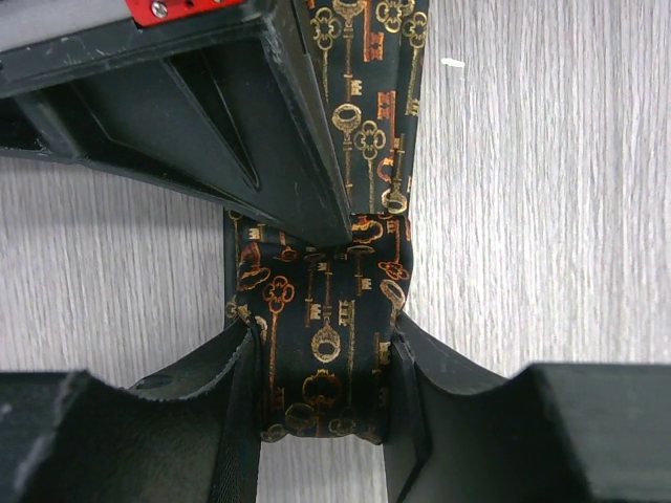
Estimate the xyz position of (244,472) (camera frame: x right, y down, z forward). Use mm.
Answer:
(-19, 46, 86)

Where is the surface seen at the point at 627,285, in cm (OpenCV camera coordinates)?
(11.6, 1.3, 16.2)

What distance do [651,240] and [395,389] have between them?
0.133 m

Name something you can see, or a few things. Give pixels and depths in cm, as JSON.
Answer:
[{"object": "strip", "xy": [377, 136], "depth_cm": 14.6}, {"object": "roll", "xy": [326, 314], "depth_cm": 11.6}]

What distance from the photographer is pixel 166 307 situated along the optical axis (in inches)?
5.98

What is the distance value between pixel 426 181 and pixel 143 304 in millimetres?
115

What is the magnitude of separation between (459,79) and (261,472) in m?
0.167

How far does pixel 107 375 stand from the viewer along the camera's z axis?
152mm

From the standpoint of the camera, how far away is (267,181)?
0.114m

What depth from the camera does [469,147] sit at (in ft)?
0.506

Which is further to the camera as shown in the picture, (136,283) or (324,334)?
(136,283)

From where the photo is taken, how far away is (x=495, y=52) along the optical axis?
0.152 meters

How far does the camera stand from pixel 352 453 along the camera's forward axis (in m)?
0.160

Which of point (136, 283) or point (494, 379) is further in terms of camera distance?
point (136, 283)

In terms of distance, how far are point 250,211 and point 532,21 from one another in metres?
0.127

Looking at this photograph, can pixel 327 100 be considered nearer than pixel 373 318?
No

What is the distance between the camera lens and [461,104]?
0.153 meters

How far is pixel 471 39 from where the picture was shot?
152 millimetres
